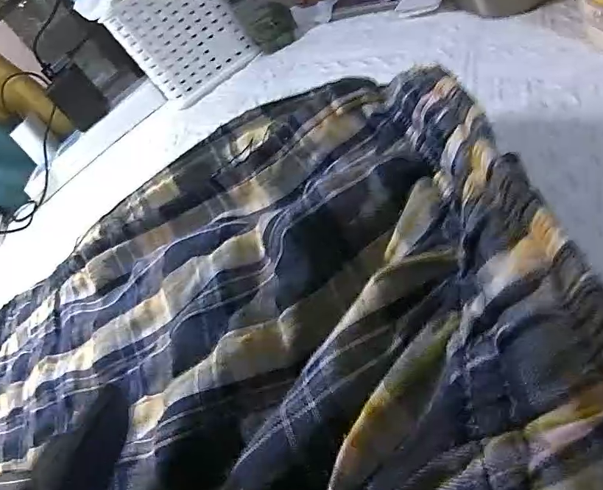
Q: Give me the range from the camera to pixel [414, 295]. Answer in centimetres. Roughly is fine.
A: Roughly 10 centimetres from the viewpoint.
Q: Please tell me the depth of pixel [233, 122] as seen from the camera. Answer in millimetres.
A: Depth: 169 millimetres.
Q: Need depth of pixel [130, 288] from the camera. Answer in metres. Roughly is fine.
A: I'd say 0.17 metres.
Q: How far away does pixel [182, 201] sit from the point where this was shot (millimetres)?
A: The depth is 173 millimetres.
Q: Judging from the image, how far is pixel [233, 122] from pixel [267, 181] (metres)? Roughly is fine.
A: That's roughly 0.03 metres.
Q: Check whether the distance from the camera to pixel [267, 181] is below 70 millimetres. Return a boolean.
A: False
